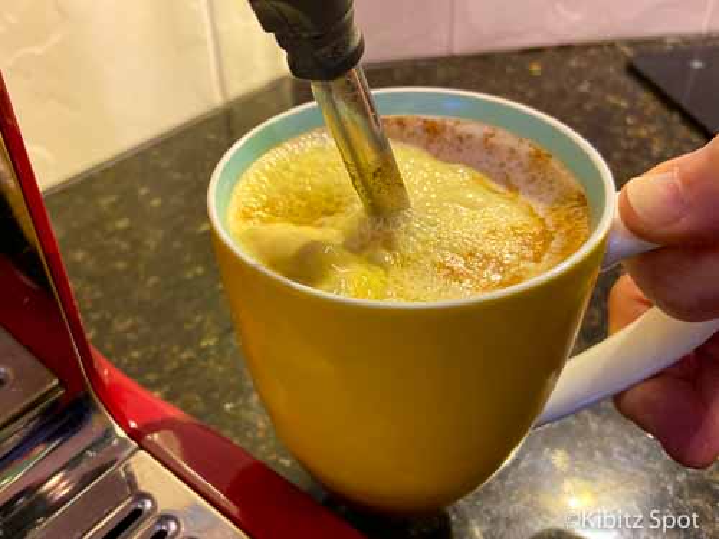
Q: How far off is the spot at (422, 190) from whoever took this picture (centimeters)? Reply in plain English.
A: The spot at (422, 190) has a depth from the camera of 27.2 cm.
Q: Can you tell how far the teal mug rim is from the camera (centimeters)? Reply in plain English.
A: In this image, the depth of the teal mug rim is roughly 28.2 cm.
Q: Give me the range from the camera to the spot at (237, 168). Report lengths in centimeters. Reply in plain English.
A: The spot at (237, 168) lies at roughly 26.5 cm from the camera.
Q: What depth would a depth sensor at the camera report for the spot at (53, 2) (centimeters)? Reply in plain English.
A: The spot at (53, 2) has a depth from the camera of 38.8 cm.
